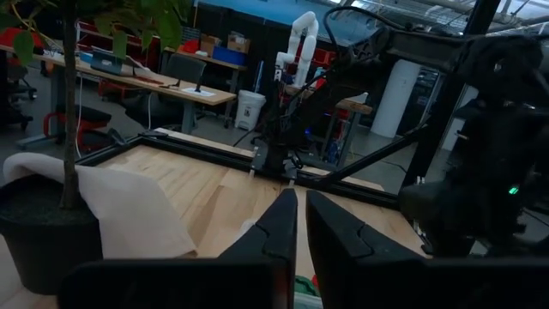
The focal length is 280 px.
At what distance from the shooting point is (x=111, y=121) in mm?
3297

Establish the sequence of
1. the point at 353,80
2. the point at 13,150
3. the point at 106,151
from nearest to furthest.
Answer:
the point at 353,80, the point at 106,151, the point at 13,150

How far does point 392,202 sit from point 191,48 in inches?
184.54

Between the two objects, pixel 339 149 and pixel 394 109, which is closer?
pixel 339 149

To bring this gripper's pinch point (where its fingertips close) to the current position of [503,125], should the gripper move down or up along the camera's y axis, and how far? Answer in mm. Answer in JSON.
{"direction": "up", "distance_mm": 49}

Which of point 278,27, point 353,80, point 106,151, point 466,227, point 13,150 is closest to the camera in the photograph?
point 466,227

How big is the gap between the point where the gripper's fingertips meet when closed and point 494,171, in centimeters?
26.0

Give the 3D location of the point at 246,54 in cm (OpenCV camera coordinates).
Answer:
(-51.3, -175.7, 475.6)

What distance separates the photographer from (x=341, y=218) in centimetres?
7.9

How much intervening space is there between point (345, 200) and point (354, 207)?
39 millimetres

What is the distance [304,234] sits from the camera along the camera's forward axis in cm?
56.8

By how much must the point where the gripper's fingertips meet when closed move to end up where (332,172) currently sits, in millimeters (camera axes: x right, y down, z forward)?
(156, 28, 715)

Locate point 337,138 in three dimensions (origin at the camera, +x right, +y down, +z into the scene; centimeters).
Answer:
(76.5, -22.9, 348.4)

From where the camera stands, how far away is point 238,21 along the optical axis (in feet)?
15.326

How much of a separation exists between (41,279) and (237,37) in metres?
4.864

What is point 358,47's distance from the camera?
0.483 meters

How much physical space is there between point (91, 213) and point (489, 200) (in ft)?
1.363

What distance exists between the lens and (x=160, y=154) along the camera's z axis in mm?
778

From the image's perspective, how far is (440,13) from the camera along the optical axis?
4.710m

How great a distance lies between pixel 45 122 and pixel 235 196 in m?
3.548

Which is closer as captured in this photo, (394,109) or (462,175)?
(462,175)

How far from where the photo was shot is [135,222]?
0.311 meters

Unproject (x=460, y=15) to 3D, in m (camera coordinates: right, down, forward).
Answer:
(3.126, -2.413, 4.668)

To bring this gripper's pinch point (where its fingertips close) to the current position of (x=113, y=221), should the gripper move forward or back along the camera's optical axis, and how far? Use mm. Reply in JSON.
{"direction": "forward", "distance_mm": 184}

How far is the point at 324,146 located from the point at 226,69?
7.982 feet

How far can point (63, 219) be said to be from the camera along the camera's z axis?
11.09 inches

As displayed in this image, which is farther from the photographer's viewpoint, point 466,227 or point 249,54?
point 249,54
